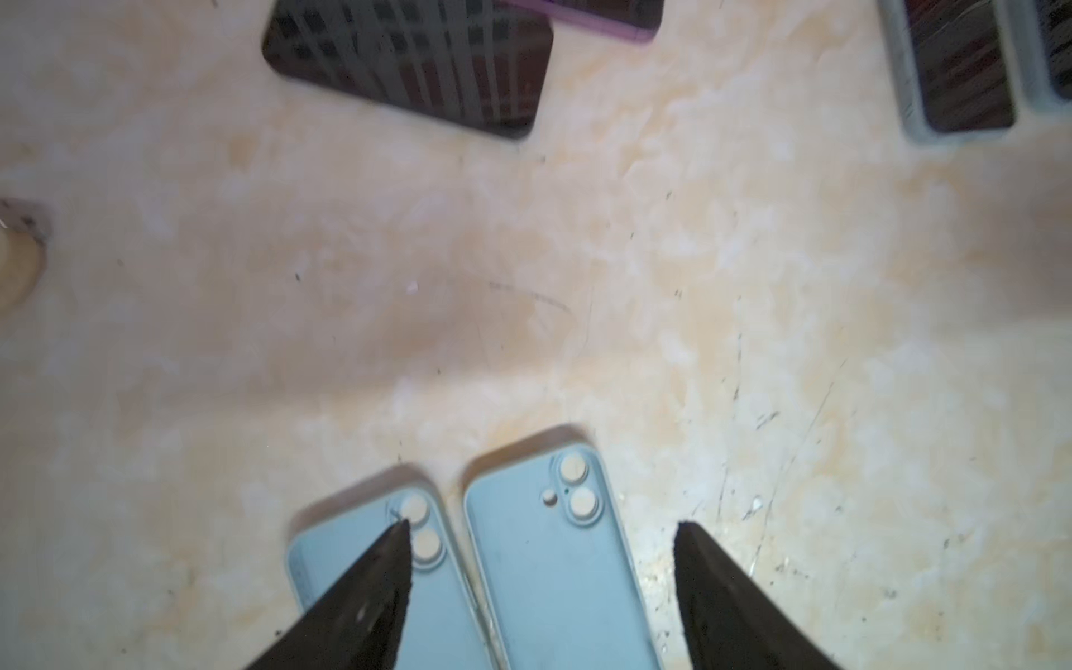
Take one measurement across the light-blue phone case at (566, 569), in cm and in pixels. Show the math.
Physical size ≈ 7.7 cm
Endpoints: (487, 593), (628, 552)
Apparent size = sqrt((628 - 487)^2 + (593 - 552)^2) = 147 px
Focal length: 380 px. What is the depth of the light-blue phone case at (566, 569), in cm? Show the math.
Distance = focal length * physical size / apparent size = 380 * 7.7 / 147 = 19.9 cm
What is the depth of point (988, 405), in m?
0.23
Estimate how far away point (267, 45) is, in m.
0.20
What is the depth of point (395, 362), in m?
0.20
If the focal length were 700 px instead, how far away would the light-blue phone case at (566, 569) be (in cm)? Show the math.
Distance = focal length * physical size / apparent size = 700 * 7.7 / 147 = 36.7 cm
